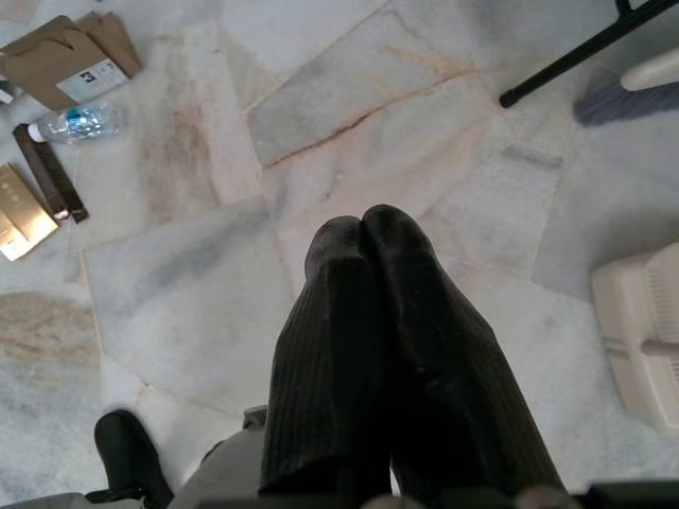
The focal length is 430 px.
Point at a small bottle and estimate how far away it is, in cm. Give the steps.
Pixel: (90, 121)
Edges: (72, 108), (79, 140)
Apparent size = sqrt((79 - 72)^2 + (140 - 108)^2) = 33 px
Actual size ≈ 5.0 cm
Depth = focal length * actual size / apparent size = 430 * 5.0 / 33 = 65.2 cm
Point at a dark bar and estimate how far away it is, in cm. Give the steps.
Pixel: (65, 204)
Edges: (22, 124), (71, 215)
Apparent size = sqrt((71 - 22)^2 + (215 - 124)^2) = 103 px
Actual size ≈ 17.2 cm
Depth = focal length * actual size / apparent size = 430 * 17.2 / 103 = 71.8 cm
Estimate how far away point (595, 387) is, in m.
0.633
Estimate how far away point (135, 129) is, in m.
0.710
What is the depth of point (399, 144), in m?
0.686
